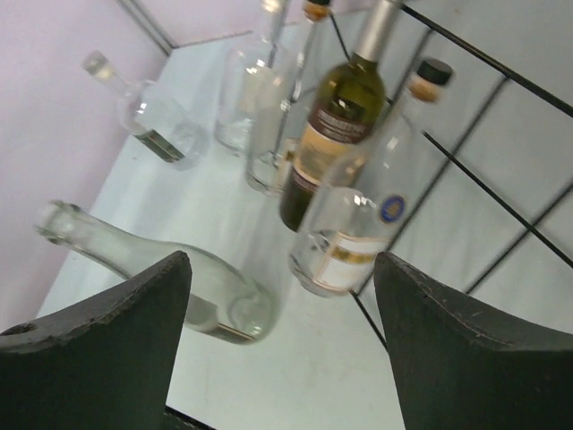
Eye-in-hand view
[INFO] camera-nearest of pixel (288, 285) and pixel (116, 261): Pixel (116, 261).
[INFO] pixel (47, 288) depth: 30.2 inches.
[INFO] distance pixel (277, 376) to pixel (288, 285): 4.4 inches.
